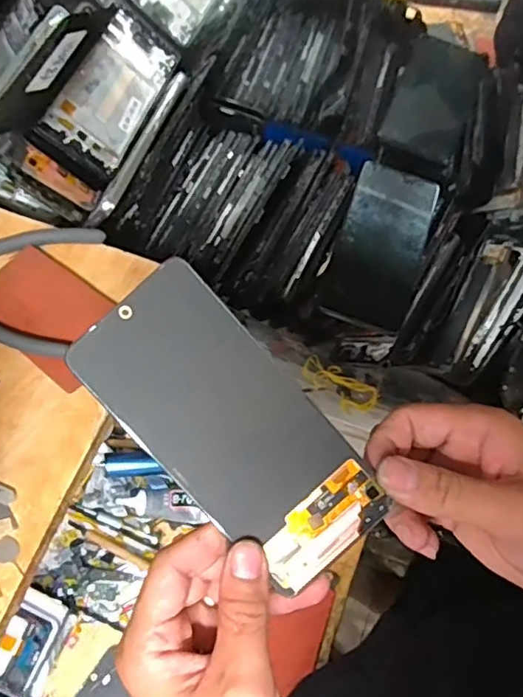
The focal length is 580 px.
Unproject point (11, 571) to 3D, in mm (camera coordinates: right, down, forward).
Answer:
(-140, 124, 315)

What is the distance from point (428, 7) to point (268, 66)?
610 mm

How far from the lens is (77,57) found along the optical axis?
47.1 centimetres

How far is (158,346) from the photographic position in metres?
0.270

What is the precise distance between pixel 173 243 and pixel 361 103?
0.239m

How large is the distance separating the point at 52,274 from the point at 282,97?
334 mm

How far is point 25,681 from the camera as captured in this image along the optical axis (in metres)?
0.590

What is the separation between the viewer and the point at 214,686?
246mm

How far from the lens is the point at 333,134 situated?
0.568 m

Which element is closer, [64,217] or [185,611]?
[185,611]

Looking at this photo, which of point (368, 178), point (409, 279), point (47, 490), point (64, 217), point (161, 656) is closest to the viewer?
point (161, 656)

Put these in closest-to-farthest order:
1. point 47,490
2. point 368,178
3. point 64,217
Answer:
1. point 47,490
2. point 64,217
3. point 368,178

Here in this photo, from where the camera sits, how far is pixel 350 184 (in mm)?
563

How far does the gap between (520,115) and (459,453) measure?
471 mm

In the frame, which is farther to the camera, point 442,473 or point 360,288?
point 360,288

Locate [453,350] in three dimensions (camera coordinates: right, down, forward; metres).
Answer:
(0.170, 0.002, 0.517)

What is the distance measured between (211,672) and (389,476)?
12.0 cm

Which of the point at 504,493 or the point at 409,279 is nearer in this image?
the point at 504,493

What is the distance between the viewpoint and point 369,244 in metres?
0.523

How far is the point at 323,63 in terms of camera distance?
601mm

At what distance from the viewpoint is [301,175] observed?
1.732 feet

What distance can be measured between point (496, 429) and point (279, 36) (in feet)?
1.668

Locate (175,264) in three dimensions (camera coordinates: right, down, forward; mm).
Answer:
(-40, -39, 269)
